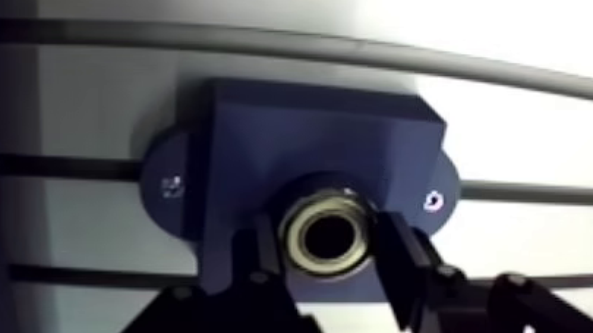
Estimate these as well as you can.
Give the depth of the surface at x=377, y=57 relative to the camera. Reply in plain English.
Estimated at 195 mm.
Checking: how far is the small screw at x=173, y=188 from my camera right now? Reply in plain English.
Close to 188 mm.
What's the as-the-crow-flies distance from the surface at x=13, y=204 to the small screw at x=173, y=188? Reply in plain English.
About 64 mm, straight-line.
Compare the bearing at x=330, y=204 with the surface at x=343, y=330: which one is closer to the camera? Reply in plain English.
The bearing at x=330, y=204.
